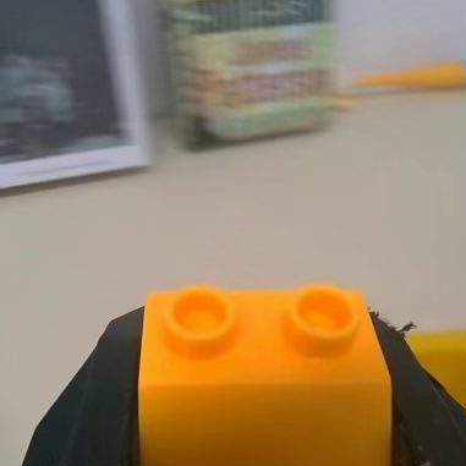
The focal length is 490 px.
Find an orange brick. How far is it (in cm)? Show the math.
Pixel: (264, 387)
Endpoints: (140, 426), (390, 426)
Span in pixels = 390 − 140 = 250 px
Real span ≈ 3.3 cm
Depth = focal length × real span ÷ span in pixels = 490 × 3.3 ÷ 250 = 6.5 cm
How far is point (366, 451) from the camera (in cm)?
6.5
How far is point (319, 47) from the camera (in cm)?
51.6
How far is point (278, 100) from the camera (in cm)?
51.7
